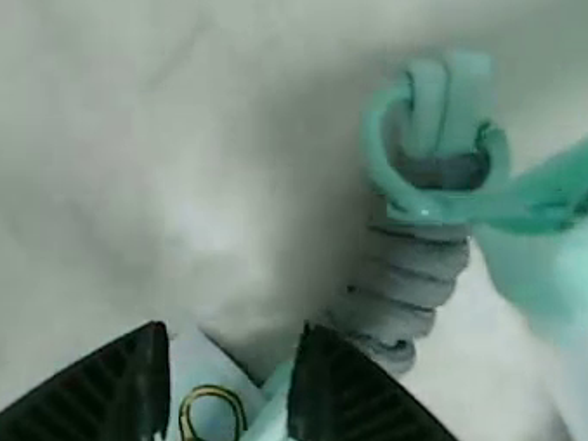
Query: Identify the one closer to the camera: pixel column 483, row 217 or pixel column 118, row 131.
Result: pixel column 483, row 217
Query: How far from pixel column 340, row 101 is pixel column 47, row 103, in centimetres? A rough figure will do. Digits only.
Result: 6
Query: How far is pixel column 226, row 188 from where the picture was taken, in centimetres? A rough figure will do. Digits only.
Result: 15
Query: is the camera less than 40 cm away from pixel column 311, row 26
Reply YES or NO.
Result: YES
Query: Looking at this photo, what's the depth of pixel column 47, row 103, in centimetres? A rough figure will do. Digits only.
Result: 14
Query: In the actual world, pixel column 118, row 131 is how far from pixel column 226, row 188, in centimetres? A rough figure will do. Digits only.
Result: 2
